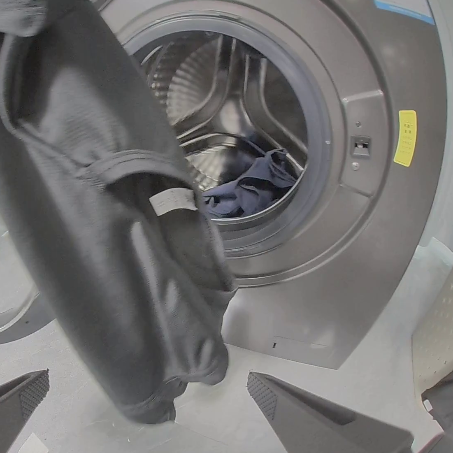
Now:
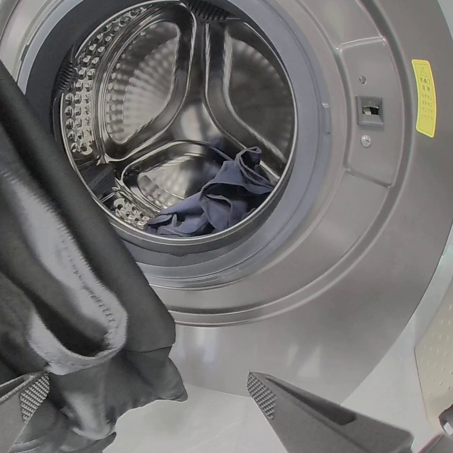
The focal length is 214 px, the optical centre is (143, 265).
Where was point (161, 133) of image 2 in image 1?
[203, 124]
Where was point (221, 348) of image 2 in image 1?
[243, 305]
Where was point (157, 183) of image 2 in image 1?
[195, 165]
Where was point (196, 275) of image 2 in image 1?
[230, 247]
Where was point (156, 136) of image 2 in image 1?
[198, 127]
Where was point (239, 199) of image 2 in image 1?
[266, 190]
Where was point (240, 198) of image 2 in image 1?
[267, 189]
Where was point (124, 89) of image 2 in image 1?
[166, 86]
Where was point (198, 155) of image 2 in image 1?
[233, 145]
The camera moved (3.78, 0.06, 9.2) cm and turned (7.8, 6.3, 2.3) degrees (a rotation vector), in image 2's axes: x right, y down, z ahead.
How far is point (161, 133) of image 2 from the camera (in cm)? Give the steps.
Same point in image 1: (203, 124)
Lens distortion: too large to triangulate
Depth ≈ 41.8 cm
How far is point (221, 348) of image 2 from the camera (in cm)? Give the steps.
Same point in image 1: (243, 305)
Lens distortion: too large to triangulate
Depth ≈ 29.1 cm
